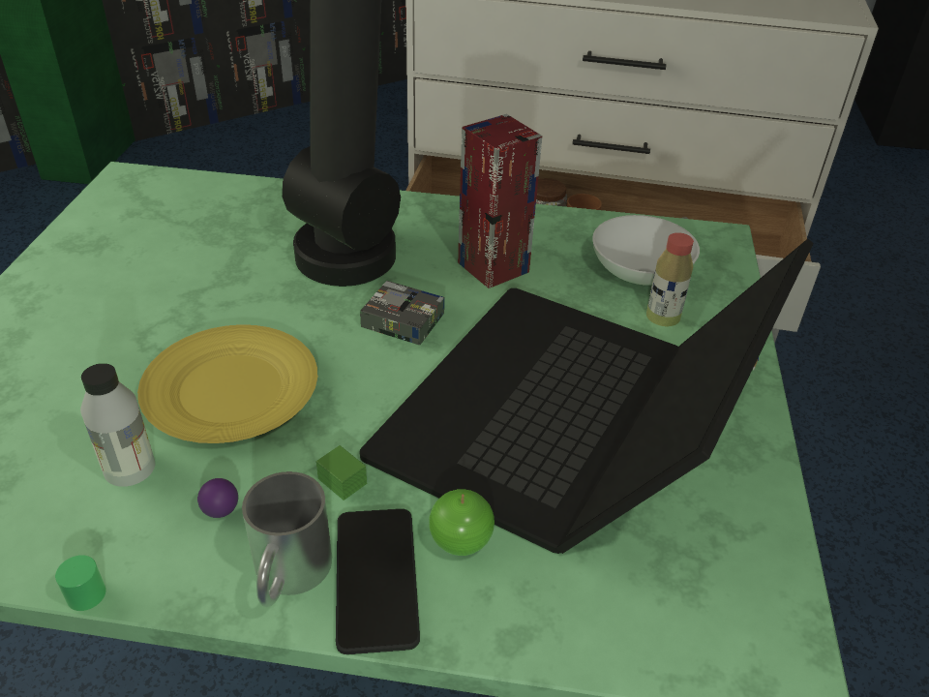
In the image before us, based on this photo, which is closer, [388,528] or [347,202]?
[388,528]

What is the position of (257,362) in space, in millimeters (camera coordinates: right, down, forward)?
(-239, 16, 987)

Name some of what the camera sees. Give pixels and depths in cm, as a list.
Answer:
- bottle (115, 427): 79.6 cm
- box (497, 198): 103.4 cm

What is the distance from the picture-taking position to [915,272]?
2441 millimetres

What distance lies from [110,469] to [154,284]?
0.345 m

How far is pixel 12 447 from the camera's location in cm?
88.1

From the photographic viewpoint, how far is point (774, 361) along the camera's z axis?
40.24 inches

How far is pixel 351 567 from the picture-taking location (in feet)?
2.531

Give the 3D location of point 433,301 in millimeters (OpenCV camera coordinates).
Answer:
(-39, -58, 1049)

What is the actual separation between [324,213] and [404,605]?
513 mm

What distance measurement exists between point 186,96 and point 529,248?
2.204 metres

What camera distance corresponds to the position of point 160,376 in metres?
0.952

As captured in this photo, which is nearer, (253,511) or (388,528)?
(253,511)

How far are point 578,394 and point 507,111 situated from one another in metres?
0.926

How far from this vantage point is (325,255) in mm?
1104

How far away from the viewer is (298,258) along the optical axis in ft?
3.663

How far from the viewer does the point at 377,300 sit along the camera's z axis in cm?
104.7

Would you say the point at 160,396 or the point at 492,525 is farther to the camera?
the point at 160,396
